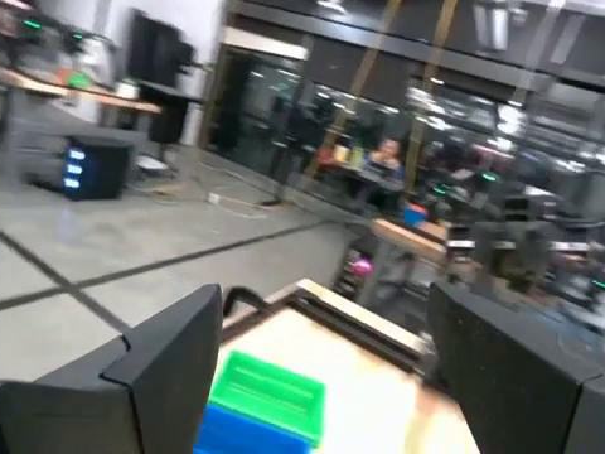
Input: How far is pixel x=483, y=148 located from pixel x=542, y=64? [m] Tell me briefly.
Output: It comes to 0.92 meters.
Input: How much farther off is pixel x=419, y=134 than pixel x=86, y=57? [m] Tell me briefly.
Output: Pixel x=419, y=134 sits 1.07 meters further back.
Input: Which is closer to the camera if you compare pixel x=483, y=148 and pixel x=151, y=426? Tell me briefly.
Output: Pixel x=151, y=426 is nearer.
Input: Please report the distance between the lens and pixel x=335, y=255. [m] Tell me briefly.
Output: About 3.99 meters.
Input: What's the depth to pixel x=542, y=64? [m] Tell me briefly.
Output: That's 4.01 meters.
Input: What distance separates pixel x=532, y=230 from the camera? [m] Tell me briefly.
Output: Depth: 0.54 meters.
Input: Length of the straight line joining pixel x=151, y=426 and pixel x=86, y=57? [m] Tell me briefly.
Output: Roughly 3.99 meters in a straight line.
